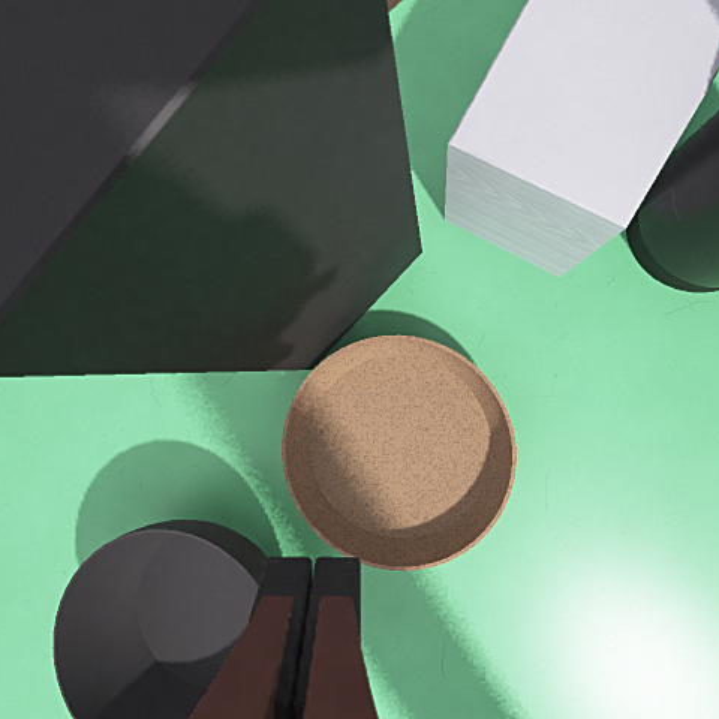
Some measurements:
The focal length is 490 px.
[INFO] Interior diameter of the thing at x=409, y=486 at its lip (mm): 104 mm
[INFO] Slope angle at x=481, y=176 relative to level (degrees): 90 degrees
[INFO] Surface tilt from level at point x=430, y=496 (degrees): 0 degrees
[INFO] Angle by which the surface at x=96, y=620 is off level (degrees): 73 degrees
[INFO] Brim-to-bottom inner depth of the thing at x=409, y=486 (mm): 17 mm
